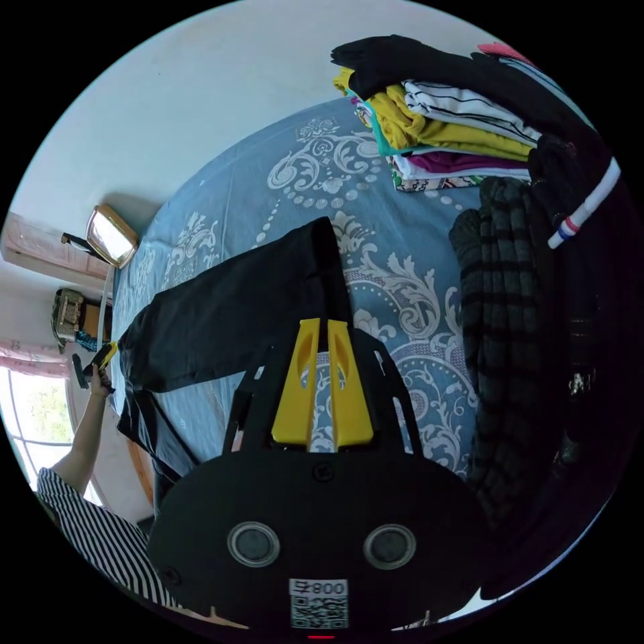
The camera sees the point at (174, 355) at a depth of 329 millimetres.
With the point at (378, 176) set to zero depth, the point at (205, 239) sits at 129 millimetres.
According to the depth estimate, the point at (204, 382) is 284 millimetres from the camera.
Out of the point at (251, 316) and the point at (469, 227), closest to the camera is the point at (469, 227).
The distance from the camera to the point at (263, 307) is 244 millimetres.
